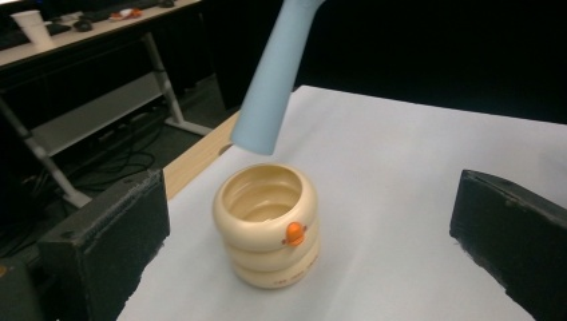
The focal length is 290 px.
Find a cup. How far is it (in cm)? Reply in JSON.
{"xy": [268, 228], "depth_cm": 24.8}
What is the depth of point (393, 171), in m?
0.425
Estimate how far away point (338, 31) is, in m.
0.794
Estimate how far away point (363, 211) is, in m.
0.374
